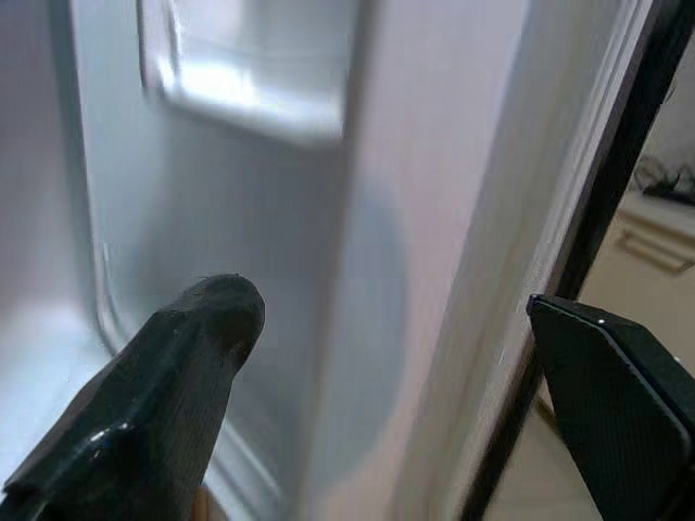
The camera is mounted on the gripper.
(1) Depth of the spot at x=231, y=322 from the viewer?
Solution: ~0.085 m.
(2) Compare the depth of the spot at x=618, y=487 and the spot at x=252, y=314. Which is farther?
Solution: The spot at x=252, y=314.
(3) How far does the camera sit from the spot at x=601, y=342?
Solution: ~0.076 m.
